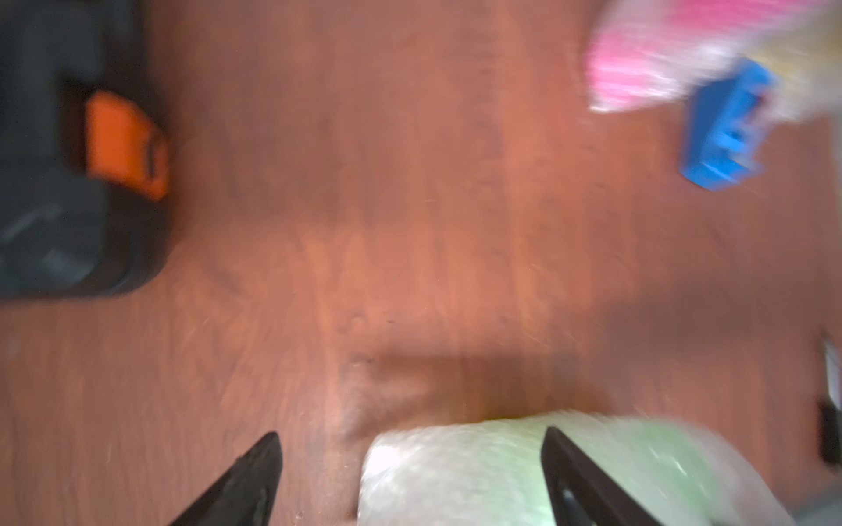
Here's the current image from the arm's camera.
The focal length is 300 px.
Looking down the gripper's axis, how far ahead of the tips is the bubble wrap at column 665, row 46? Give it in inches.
10.4
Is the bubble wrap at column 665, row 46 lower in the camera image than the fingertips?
no
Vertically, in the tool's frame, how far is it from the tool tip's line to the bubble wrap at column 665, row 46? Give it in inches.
up: 5.4
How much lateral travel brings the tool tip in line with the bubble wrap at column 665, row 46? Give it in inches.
right: 9.0
